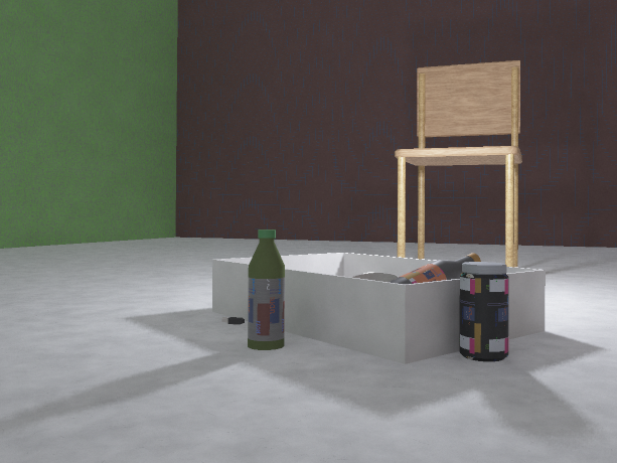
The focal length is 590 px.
the jar seen at x=484, y=311 depth (from camera):
91 centimetres
sensor-to-bottle seen at x=266, y=295 distance:
99 centimetres
Euclidean distance the jar seen at x=484, y=311 to the bottle seen at x=266, y=295:
35 centimetres
depth to pixel x=344, y=377:
83 centimetres
farther from viewpoint pixel x=388, y=335 vs pixel x=325, y=260:
Pixel x=325, y=260
pixel x=290, y=283 z distance from camera:
113 centimetres
